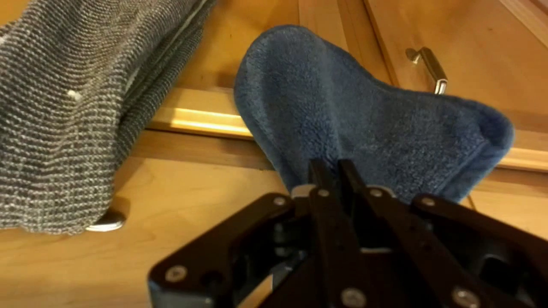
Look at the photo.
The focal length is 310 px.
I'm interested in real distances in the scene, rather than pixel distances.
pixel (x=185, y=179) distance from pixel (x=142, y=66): 8.9 cm.
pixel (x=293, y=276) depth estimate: 8.7 cm.
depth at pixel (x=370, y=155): 17.8 cm.
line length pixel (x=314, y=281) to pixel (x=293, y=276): 0.6 cm.
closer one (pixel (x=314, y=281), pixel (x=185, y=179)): Pixel (x=314, y=281).
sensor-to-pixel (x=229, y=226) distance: 10.4 cm.
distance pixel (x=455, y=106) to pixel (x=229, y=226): 15.4 cm.
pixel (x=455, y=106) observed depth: 18.5 cm.
